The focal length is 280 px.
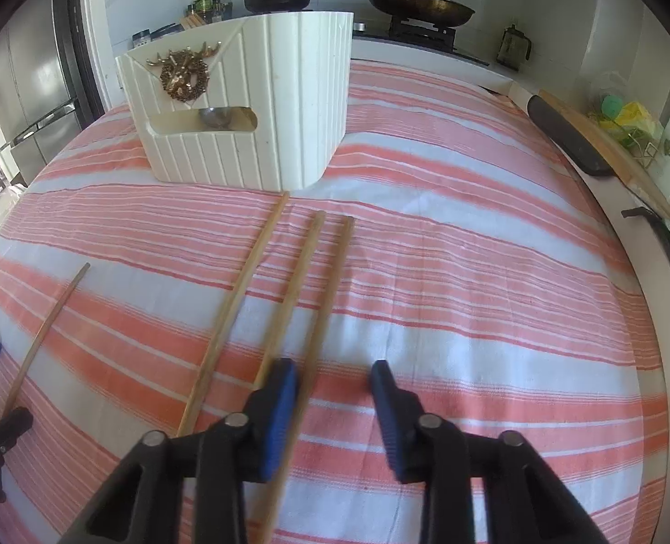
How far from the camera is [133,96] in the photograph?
0.13 metres

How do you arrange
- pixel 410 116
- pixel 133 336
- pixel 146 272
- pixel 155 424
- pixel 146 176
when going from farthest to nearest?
1. pixel 410 116
2. pixel 146 176
3. pixel 146 272
4. pixel 133 336
5. pixel 155 424

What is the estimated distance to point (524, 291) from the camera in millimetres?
151

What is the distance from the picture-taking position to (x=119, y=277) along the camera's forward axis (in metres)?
0.14

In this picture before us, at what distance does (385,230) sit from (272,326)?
0.09 m

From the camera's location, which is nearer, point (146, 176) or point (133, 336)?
point (133, 336)

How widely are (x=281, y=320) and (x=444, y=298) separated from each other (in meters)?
0.09

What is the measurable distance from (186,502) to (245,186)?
0.20 m

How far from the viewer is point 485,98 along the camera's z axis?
1.356 feet

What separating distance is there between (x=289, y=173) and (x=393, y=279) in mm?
97

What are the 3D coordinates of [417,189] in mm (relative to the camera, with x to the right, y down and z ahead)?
(62, -63, 200)

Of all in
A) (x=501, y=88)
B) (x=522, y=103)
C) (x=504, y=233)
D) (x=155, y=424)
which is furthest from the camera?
(x=501, y=88)

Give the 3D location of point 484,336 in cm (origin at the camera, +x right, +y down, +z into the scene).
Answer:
(8.1, 3.3, 13.3)

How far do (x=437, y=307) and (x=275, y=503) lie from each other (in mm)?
124

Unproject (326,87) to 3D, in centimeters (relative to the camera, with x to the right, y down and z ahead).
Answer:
(-0.5, -11.9, 15.2)

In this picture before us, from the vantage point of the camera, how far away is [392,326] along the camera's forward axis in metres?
0.14

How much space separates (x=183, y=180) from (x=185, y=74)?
9.5 cm

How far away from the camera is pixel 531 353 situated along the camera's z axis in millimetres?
127

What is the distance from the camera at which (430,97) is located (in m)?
0.35

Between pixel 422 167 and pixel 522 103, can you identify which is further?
pixel 522 103

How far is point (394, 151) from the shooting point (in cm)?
22.9

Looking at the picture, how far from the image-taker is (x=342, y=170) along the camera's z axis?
20.8 cm

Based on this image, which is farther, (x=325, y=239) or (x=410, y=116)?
(x=410, y=116)
